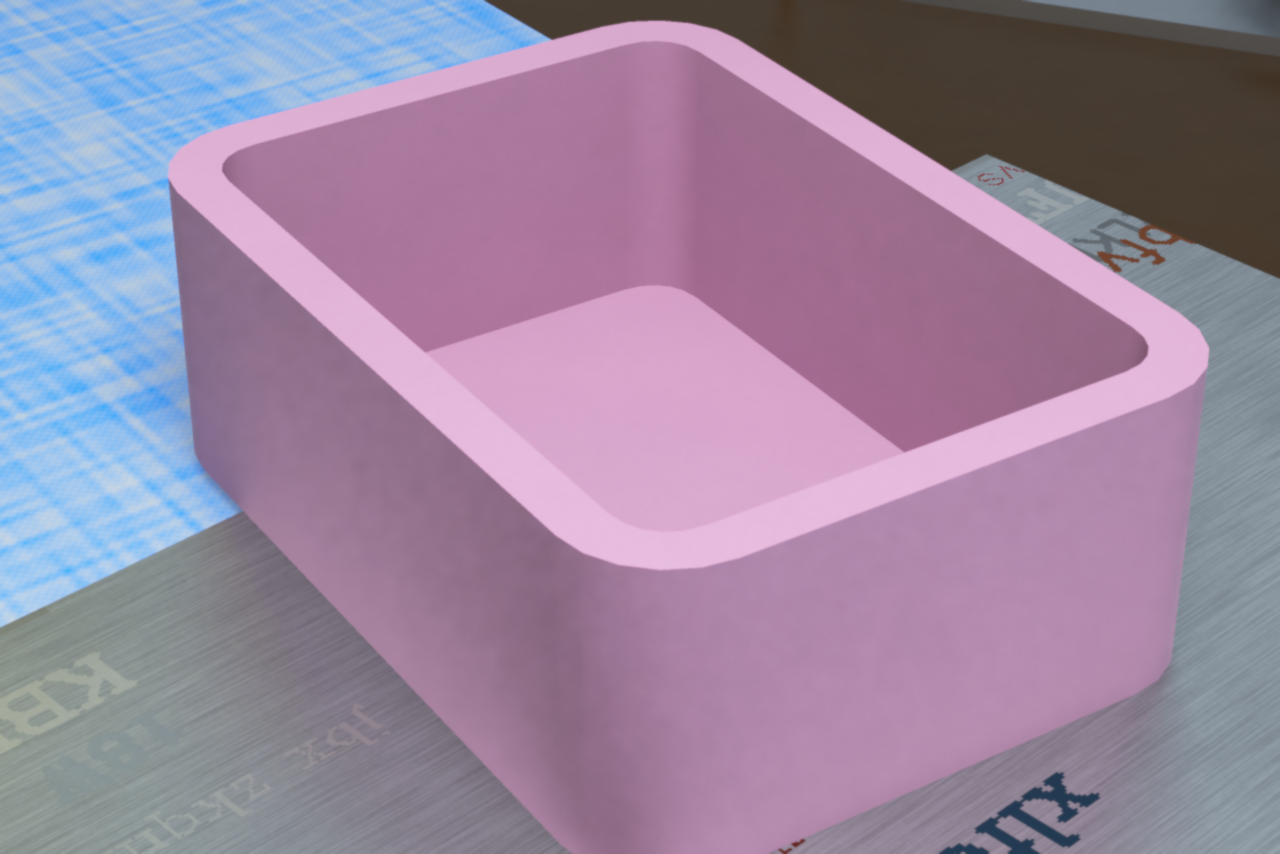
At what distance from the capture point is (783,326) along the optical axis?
46.6 cm

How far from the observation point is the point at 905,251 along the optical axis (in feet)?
1.41

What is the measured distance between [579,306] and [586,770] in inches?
5.49

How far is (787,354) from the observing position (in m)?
0.47

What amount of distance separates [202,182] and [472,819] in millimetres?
108

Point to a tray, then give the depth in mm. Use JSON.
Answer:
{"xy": [682, 388], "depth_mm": 462}

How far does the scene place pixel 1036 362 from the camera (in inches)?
16.13

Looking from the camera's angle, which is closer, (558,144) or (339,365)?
(339,365)

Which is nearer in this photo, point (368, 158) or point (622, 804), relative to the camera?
point (622, 804)

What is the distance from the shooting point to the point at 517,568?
35.8cm

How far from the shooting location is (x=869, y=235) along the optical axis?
0.44 meters

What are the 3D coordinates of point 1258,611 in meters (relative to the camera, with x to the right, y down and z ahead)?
(0.089, 0.027, 0.416)

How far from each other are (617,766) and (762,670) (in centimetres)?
2.2

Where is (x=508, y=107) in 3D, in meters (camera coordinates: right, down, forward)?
(-0.021, -0.051, 0.458)

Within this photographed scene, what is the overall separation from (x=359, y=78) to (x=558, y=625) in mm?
243

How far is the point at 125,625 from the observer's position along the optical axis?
412 mm

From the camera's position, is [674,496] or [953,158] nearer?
[674,496]

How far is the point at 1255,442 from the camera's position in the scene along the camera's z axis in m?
0.45
